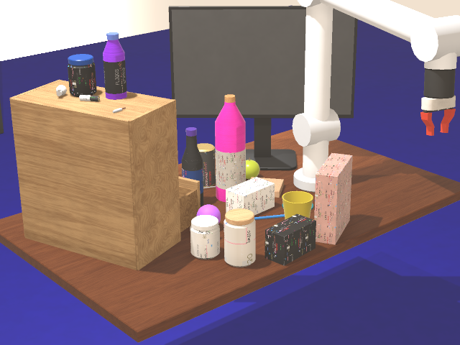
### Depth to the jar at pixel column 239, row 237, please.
That's 7.1 ft.

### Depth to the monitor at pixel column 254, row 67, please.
That's 9.1 ft.

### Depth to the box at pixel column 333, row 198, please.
That's 7.5 ft.

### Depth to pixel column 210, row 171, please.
That's 8.8 ft.

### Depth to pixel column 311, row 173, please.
That's 8.7 ft.

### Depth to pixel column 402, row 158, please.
That's 15.8 ft.

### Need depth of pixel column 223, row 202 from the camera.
It's about 8.5 ft away.

